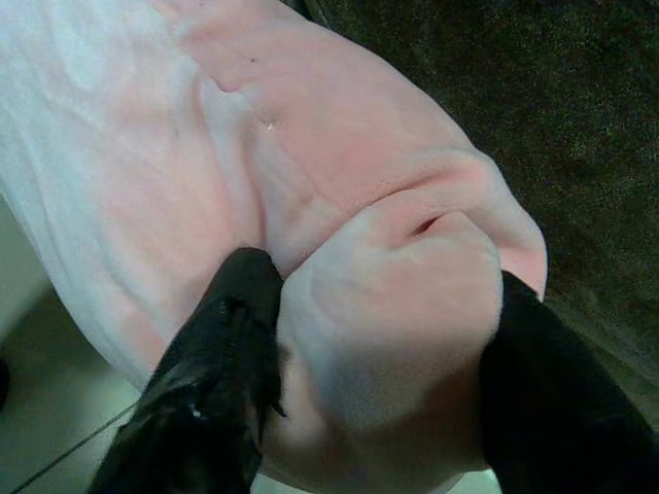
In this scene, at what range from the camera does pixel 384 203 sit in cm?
7.7

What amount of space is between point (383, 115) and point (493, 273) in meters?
0.040

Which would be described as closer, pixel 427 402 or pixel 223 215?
pixel 427 402

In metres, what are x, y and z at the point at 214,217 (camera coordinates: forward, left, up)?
(0.101, 0.028, 0.006)

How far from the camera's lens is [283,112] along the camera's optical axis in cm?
9.1

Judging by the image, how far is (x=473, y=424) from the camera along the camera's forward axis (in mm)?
70

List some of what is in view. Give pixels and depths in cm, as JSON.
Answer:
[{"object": "pillow", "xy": [381, 309], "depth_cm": 6.6}]

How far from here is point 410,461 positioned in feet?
0.234

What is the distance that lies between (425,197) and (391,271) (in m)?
0.018

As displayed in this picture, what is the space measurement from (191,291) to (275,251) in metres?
0.027

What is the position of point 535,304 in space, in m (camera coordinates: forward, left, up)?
(0.068, -0.034, -0.010)

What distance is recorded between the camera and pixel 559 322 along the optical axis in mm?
65

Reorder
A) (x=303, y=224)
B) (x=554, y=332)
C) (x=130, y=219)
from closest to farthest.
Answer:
(x=554, y=332)
(x=303, y=224)
(x=130, y=219)

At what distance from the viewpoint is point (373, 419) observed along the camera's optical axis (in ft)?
0.226

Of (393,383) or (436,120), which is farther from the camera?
(436,120)

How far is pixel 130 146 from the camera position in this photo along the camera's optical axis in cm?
10.8

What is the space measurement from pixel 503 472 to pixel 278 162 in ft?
0.227

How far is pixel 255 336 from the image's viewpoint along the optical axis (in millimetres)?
66
